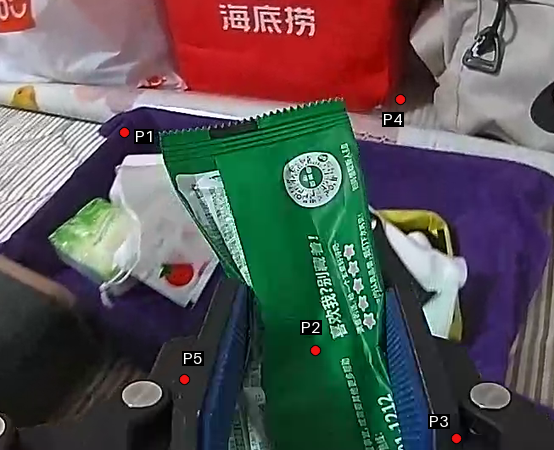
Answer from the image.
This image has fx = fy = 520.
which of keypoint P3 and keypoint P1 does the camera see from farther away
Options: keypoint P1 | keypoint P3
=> keypoint P1
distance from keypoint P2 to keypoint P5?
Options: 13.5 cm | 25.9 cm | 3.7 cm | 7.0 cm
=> 3.7 cm
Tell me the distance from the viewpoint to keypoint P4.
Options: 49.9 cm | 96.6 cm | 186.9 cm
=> 49.9 cm
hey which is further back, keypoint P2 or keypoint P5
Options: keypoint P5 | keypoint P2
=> keypoint P2
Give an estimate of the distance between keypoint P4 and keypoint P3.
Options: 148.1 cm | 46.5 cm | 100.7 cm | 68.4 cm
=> 46.5 cm
